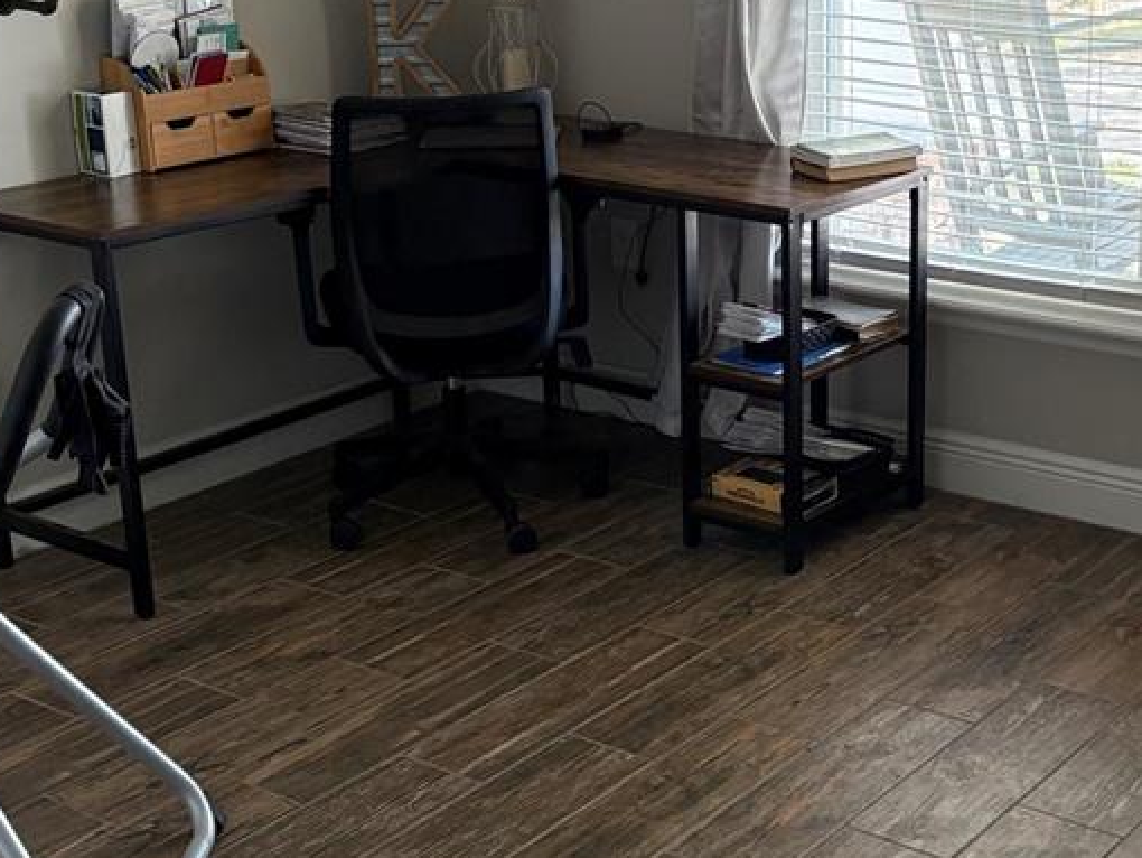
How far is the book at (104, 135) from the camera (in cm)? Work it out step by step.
Opposite edges: (105, 90), (105, 179)
Physical size ≈ 18.3 cm
Size in the image = 179 − 90 = 89 px
Focal length ≈ 2020 px
Depth = focal length × physical size ÷ size in the image = 2020 × 18.3 ÷ 89 = 415.3 cm
